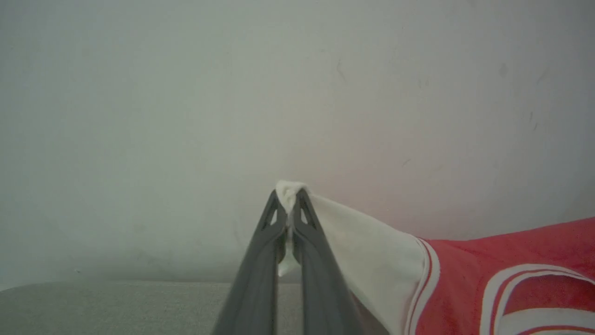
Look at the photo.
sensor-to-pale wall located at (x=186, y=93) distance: 10.7 inches
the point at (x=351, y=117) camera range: 11.7 inches
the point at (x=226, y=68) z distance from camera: 10.3 inches
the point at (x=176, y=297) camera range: 9.8 inches
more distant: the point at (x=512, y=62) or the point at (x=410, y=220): the point at (x=410, y=220)
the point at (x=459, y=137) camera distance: 12.6 inches
